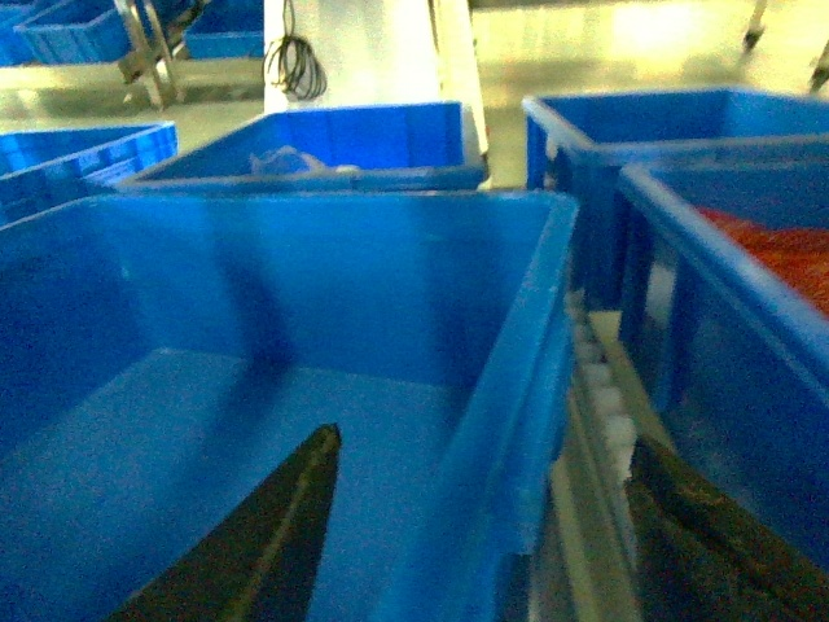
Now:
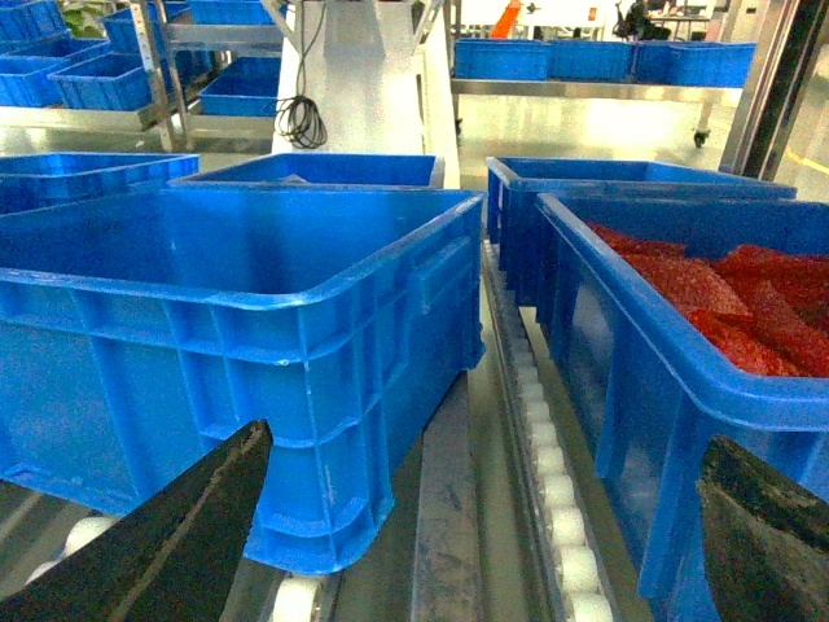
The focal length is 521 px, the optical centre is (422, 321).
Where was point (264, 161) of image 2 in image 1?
[251, 128]
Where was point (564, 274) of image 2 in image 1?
[682, 307]
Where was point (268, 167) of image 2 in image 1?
[256, 136]
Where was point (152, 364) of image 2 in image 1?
out of view
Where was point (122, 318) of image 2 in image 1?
out of view
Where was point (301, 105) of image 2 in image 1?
[291, 47]
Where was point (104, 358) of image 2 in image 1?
out of view
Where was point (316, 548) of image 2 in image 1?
out of view
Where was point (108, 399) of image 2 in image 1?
out of view
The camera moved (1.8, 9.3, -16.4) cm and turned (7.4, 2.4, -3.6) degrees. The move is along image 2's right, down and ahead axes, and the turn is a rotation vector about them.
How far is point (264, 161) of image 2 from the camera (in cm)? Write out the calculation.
Match in image 1: (251, 128)
Lens distortion: small
With the camera's turn undone = (251, 128) rotated by (-7.4, -2.4, 3.6) degrees = (244, 189)
Shift in y = 189 - 161 = 28 px
Pixels from centre = 189 - 321 = -132 px
Depth = (focal length · move down - pixels from centre · move ahead) / shift = (521 · 9.3 - (-132) · (-16.4)) / 28 = (4845.3 - 2164.8) / 28 = 2680.5 / 28 = 95.7 cm
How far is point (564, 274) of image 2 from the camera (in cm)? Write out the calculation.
Match in image 1: (682, 307)
Lens distortion: small
With the camera's turn undone = (682, 307) rotated by (-7.4, -2.4, 3.6) degrees = (655, 390)
Shift in y = 390 - 274 = 116 px
Pixels from centre = 390 - 321 = 69 px
Depth = (focal length · move down - pixels from centre · move ahead) / shift = (521 · 9.3 - 69 · (-16.4)) / 116 = (4845.3 - (-1131.6)) / 116 = 5976.9 / 116 = 51.5 cm
